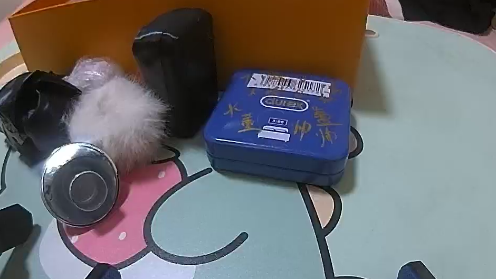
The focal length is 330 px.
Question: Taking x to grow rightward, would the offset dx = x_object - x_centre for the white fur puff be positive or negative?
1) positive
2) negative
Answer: 2) negative

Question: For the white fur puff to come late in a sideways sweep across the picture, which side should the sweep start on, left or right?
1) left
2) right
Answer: 2) right

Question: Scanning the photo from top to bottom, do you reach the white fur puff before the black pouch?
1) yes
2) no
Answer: 2) no

